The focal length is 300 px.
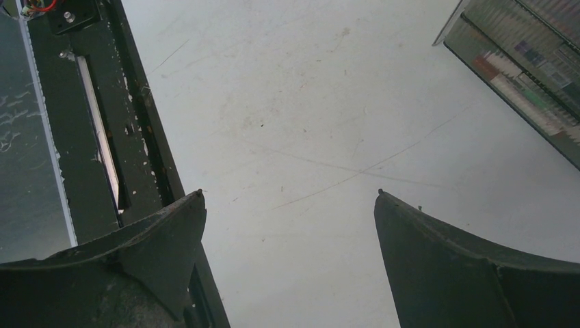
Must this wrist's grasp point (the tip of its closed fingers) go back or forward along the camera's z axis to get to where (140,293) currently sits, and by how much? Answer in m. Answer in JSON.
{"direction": "back", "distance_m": 0.065}

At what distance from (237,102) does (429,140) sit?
238mm

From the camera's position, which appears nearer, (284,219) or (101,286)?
(101,286)

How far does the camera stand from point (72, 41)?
1.370 ft

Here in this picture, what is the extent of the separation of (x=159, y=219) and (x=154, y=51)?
1.237ft

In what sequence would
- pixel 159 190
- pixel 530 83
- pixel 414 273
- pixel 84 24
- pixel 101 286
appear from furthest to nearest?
1. pixel 84 24
2. pixel 159 190
3. pixel 530 83
4. pixel 414 273
5. pixel 101 286

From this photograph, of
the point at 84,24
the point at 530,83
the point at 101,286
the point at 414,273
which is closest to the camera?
the point at 101,286

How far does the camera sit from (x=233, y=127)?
14.70 inches

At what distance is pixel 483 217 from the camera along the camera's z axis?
0.322 metres

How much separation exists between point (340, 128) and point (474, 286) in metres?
0.299

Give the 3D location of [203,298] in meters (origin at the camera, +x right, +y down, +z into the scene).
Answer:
(-0.104, 0.157, 0.342)

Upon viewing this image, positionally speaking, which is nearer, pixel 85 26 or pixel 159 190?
pixel 159 190

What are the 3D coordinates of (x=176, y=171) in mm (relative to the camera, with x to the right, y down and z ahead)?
(-149, 10, 377)

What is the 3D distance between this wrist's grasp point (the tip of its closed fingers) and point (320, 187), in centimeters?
20.2

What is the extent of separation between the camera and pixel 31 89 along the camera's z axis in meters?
0.410

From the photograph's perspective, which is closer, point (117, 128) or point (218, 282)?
point (218, 282)

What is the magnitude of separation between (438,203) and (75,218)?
1.448ft

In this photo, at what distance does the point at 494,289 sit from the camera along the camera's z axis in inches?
2.42

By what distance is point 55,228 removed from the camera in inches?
14.67

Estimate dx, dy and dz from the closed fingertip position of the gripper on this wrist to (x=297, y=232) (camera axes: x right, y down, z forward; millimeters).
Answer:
(7, 63, 193)

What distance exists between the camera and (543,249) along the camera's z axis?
310 millimetres

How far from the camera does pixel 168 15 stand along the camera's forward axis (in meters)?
0.413

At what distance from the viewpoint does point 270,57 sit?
1.261 feet

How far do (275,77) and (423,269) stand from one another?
32.6 centimetres

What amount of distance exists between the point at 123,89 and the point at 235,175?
0.661 ft

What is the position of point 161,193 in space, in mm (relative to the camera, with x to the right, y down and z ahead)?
(-164, 37, 367)

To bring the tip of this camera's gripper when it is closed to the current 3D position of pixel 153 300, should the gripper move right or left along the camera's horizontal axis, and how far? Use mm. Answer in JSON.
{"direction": "left", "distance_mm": 42}
